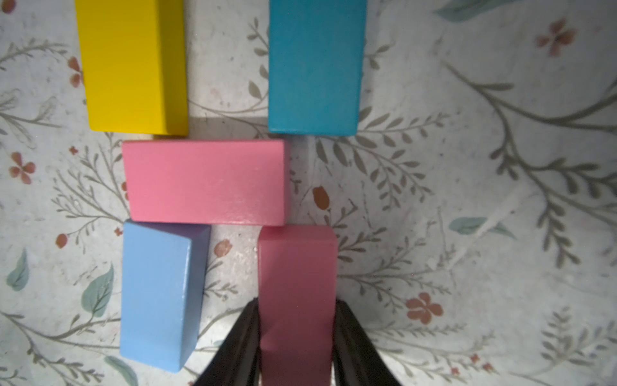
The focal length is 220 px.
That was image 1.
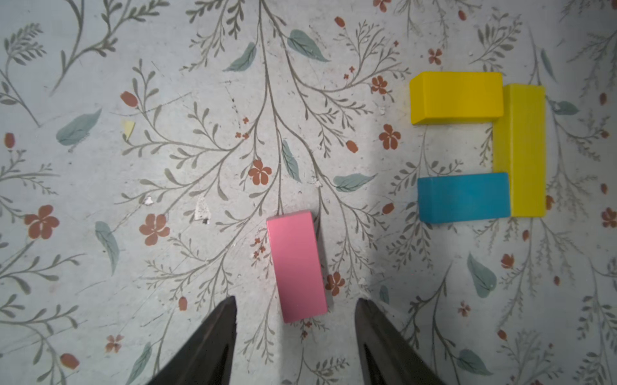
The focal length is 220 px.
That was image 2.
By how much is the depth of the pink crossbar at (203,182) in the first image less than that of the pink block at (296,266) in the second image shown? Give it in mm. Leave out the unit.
54
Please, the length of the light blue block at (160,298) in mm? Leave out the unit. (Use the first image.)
61
